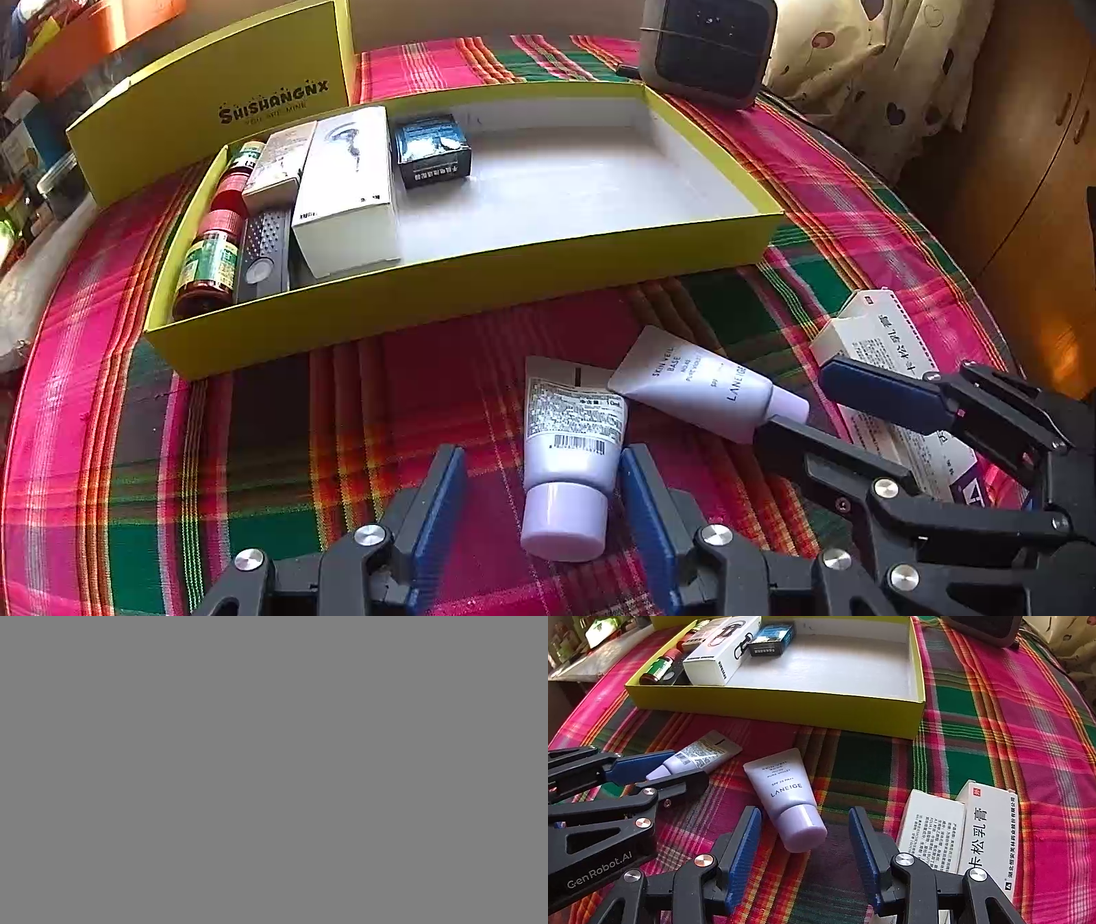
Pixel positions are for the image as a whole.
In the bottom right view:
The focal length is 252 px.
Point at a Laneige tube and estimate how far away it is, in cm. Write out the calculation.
Location: (786, 797)
Edges: (766, 811), (813, 795)
Span in pixels = sqrt((813 - 766)^2 + (811 - 795)^2) = 50 px
Actual span ≈ 2.6 cm
Depth = focal length * actual span / span in pixels = 252 * 2.6 / 50 = 13.1 cm
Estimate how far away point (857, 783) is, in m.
0.149
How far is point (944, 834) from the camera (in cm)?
10.1
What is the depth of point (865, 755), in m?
0.162
